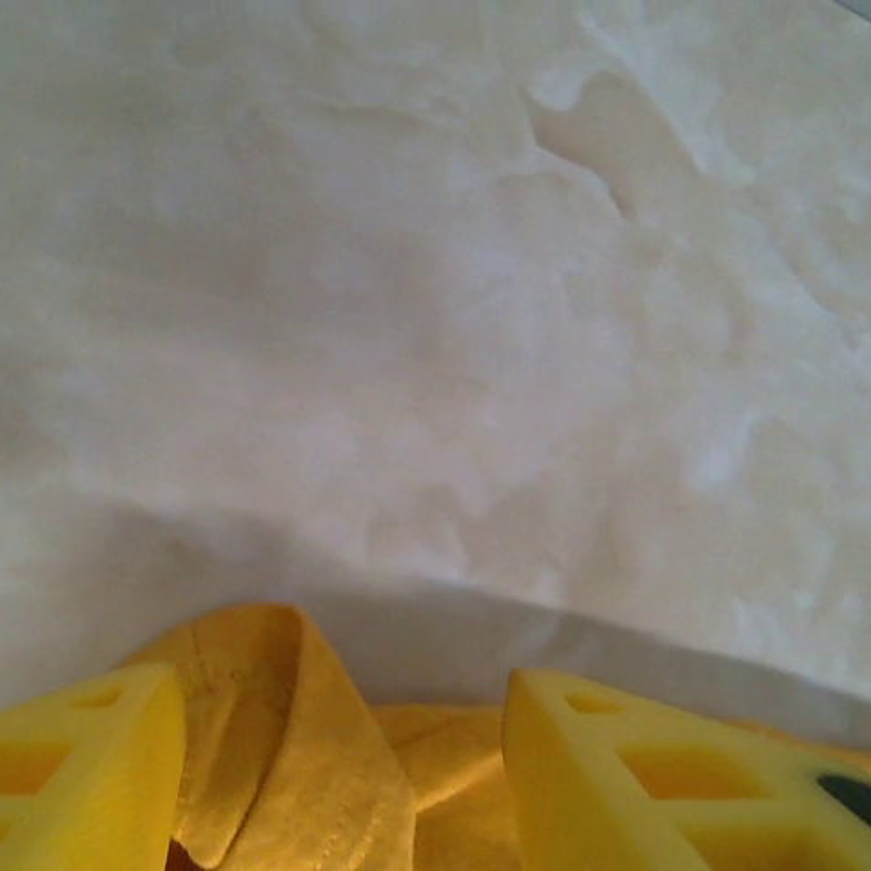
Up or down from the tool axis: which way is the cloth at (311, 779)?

down

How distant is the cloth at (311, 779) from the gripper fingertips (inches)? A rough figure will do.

1 in

